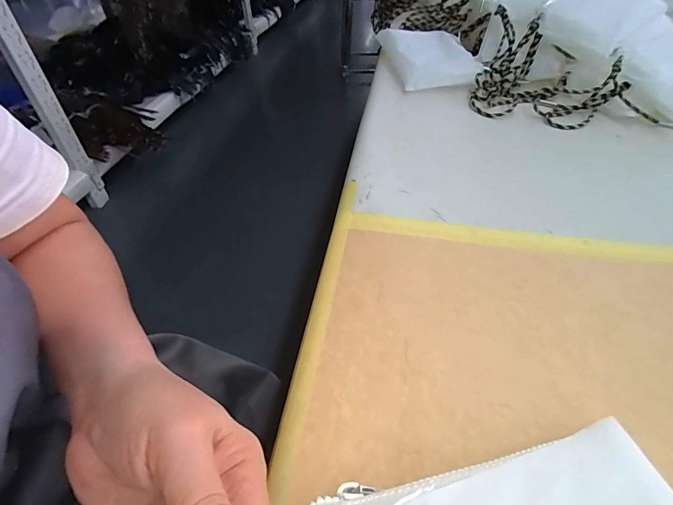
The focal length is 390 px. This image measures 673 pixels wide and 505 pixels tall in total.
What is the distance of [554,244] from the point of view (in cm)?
33.9

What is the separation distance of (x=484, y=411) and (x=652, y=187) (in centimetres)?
48.5

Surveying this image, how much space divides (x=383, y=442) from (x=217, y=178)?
2.077 m

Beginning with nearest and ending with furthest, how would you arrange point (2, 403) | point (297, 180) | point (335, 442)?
point (2, 403) < point (335, 442) < point (297, 180)

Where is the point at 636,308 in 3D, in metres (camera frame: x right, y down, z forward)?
(0.229, 0.043, 0.286)

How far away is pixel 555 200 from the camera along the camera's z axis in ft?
2.001

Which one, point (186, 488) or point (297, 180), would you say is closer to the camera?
point (186, 488)

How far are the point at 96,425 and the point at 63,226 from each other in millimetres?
202

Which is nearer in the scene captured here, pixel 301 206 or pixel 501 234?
pixel 501 234

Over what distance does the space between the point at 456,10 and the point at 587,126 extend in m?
0.371

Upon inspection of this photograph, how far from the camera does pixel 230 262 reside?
86.95 inches

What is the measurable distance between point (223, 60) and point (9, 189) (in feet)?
7.537

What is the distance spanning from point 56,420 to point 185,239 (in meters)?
1.972

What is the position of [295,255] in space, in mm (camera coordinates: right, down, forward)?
(-224, 20, 2214)

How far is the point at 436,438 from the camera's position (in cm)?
22.0

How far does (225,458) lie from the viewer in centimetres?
18.5

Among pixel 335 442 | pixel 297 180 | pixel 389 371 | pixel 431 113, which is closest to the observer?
pixel 335 442

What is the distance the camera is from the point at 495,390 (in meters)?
0.244

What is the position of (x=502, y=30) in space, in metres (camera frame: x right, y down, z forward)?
(0.249, -0.331, 0.575)

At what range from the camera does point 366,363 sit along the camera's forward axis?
0.836 ft

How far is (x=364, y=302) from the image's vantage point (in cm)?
29.0

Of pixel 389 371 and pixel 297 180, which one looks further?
pixel 297 180

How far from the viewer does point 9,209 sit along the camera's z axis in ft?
0.863
